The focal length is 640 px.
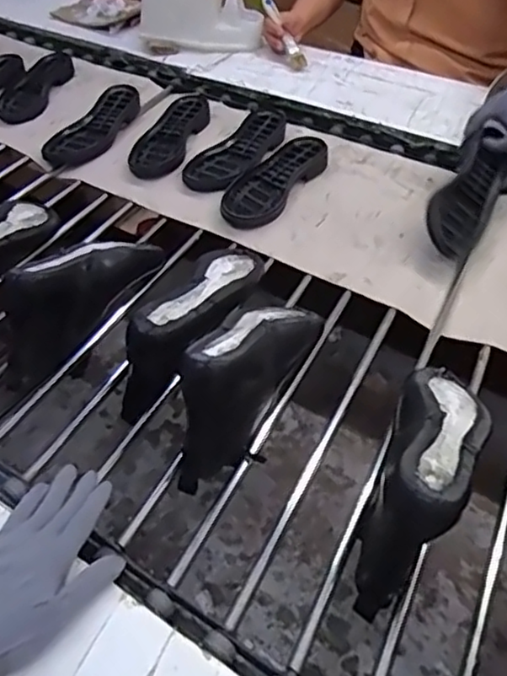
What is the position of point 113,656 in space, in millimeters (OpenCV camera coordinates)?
(-106, 230, 513)

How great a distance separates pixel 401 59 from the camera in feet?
4.178

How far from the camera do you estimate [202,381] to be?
0.611m

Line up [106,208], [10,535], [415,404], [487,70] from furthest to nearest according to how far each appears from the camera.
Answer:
1. [487,70]
2. [106,208]
3. [415,404]
4. [10,535]

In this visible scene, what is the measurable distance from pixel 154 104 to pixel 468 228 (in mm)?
606

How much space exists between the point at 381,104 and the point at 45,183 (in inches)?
24.03

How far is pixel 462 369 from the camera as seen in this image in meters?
0.766

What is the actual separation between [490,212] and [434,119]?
0.857 ft

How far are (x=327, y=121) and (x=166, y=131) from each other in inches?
11.30

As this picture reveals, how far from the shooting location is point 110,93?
108.1 cm

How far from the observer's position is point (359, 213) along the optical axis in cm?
94.0

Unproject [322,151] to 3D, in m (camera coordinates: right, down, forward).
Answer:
(0.110, -0.297, 0.991)

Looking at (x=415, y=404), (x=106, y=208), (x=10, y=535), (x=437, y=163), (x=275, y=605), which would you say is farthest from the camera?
(x=437, y=163)

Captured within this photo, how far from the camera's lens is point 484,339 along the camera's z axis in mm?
799

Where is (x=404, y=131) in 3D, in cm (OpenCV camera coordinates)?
(25.9, -35.4, 107.7)

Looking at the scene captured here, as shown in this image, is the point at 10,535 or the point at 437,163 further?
the point at 437,163

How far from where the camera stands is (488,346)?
0.789 m

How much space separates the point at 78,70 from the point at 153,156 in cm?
37.9

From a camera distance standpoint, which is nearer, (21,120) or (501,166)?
(501,166)

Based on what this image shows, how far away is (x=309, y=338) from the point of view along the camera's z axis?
0.732m

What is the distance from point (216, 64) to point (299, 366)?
74.5 cm

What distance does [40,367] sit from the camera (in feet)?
2.365

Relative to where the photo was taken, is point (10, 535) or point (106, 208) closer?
point (10, 535)
